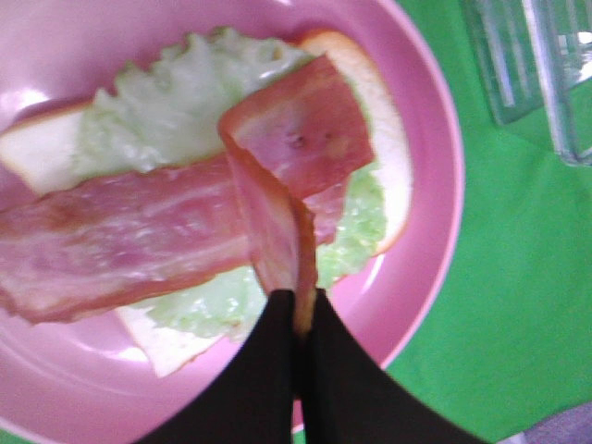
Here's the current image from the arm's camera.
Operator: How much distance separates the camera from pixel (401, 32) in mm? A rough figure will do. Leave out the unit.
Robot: 162
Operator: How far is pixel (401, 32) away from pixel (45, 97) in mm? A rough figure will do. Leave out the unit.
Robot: 125
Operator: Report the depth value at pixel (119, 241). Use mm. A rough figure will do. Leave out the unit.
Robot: 151
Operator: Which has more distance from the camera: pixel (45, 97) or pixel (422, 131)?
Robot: pixel (422, 131)
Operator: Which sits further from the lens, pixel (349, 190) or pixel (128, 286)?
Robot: pixel (349, 190)
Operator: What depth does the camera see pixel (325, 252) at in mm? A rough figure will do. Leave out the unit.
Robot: 187
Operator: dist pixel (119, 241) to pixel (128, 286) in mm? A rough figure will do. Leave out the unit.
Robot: 16
